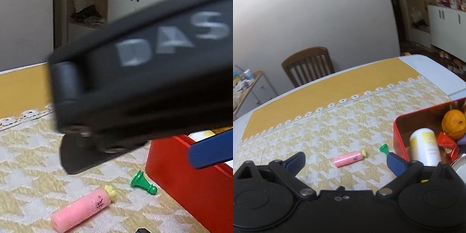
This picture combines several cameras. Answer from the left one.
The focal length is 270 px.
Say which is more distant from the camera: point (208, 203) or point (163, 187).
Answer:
point (163, 187)
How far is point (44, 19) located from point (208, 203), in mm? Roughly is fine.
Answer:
1247
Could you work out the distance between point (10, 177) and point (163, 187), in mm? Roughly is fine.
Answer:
149
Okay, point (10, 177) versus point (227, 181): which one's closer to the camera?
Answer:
point (227, 181)
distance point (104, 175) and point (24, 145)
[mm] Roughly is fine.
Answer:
97
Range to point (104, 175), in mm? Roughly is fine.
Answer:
264
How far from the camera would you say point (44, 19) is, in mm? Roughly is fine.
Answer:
1253
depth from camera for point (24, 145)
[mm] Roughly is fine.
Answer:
290
